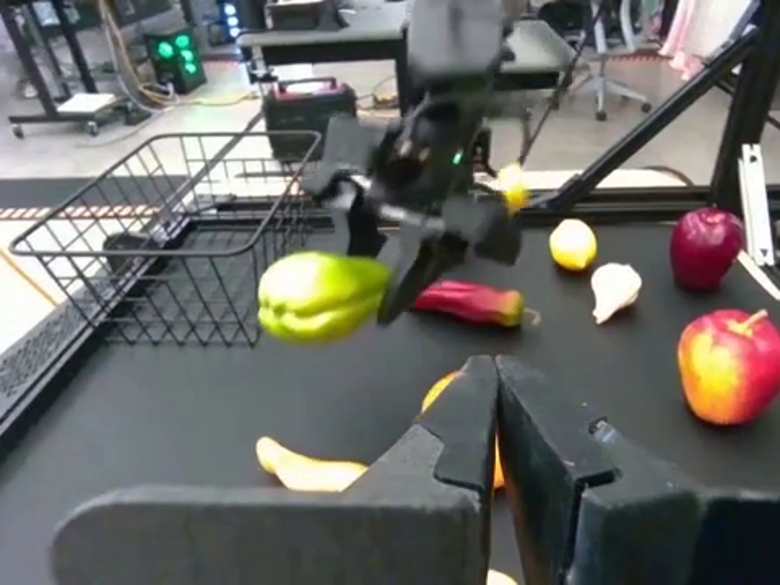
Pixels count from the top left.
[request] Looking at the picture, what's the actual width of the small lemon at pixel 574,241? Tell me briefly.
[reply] Probably around 5.1 cm.
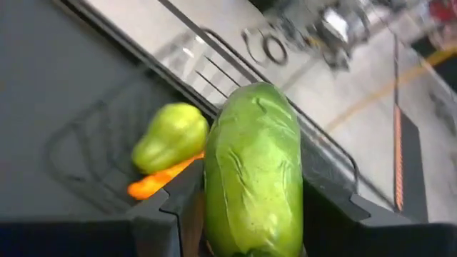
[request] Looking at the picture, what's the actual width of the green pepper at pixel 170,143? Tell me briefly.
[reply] Probably around 6.7 cm.
